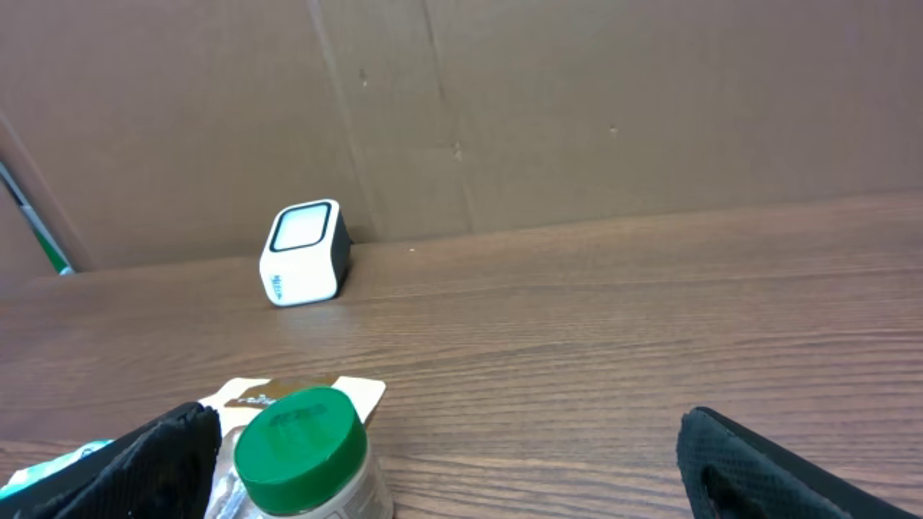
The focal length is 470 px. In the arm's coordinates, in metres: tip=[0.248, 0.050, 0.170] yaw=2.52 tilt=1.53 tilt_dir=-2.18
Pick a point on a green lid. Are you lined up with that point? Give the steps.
Green lid: at (299, 453)
Going straight down, the gripper lands: below the picture
Error right in the picture ≈ -0.093 m
Error up in the picture ≈ 0.081 m
Picture right, in the arm's axes = (cos(yaw), sin(yaw)) = (cos(2.52), sin(2.52)) = (-0.813, 0.582)
Picture up, in the arm's axes = (-sin(yaw), cos(yaw)) = (-0.582, -0.813)
Move = error right * picture right + error up * picture up = -0.093 * (-0.813, 0.582) + 0.081 * (-0.582, -0.813) = (0.028, -0.120) m
New position = tip + move = (0.248, 0.050) + (0.028, -0.120) = (0.276, -0.070) m
Distance to move = sqrt(0.028^2 + (-0.120)^2) = 0.123 m
Lined up (within 0.02 m)? 0.123 >= 0.02, so no
